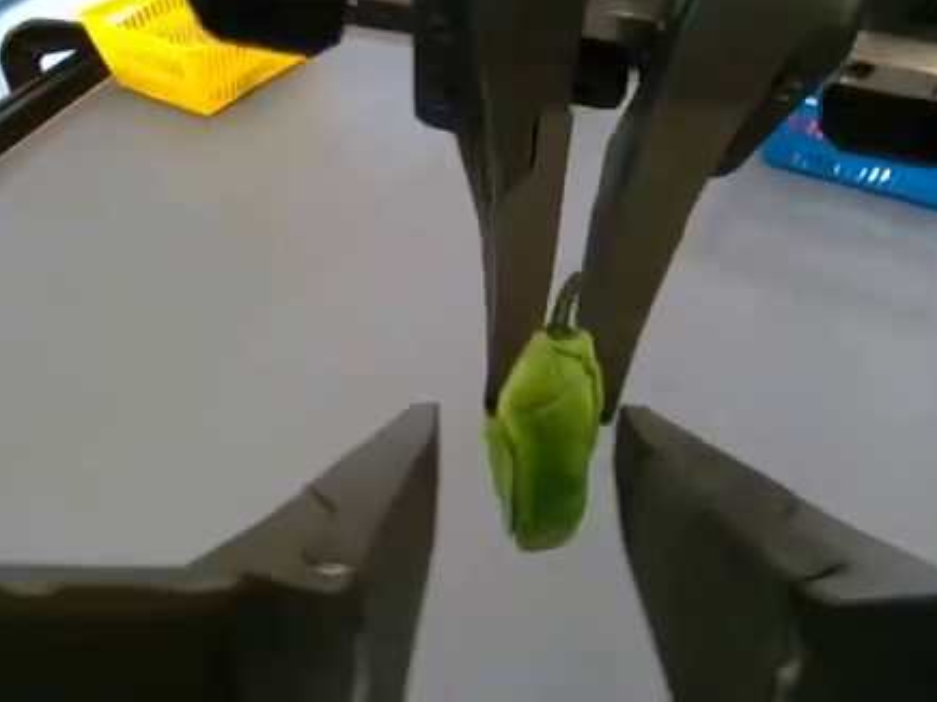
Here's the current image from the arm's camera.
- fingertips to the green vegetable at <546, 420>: 0.007 m.
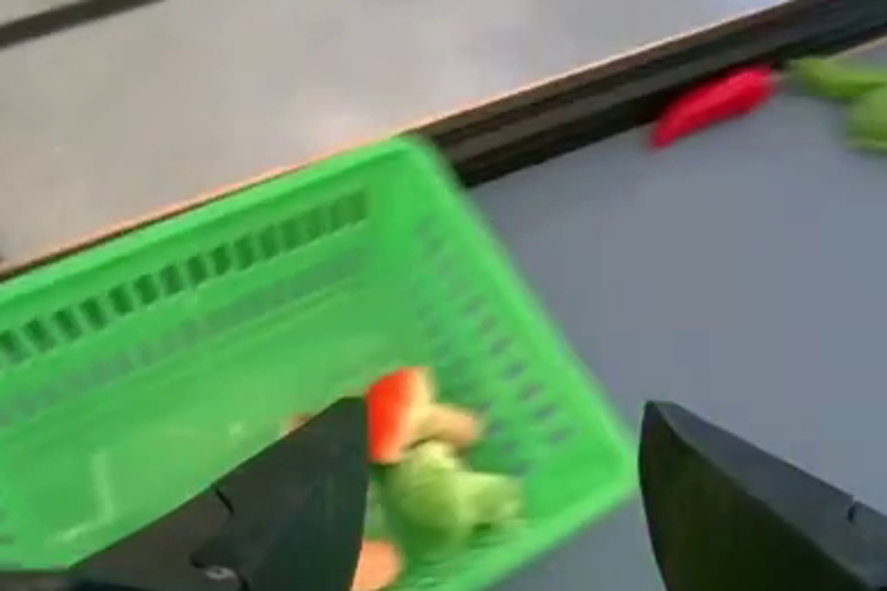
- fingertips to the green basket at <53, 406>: 0.153 m.
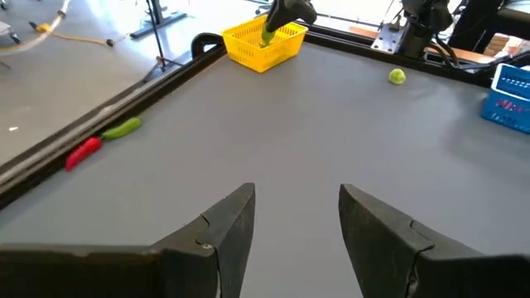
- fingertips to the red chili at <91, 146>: 0.342 m.
